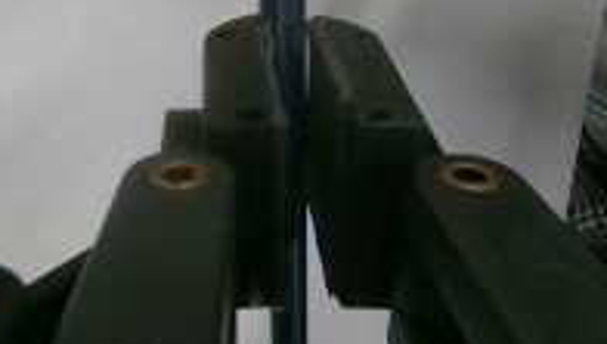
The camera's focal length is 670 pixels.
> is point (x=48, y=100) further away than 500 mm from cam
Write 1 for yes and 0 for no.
0
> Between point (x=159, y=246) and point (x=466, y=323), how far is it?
Approximately 3.2 cm
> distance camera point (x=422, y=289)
Approximately 8.4 cm
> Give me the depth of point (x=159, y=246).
Approximately 6.8 cm
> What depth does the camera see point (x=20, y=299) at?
Approximately 6.3 cm
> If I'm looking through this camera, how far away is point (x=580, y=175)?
Approximately 35.1 cm
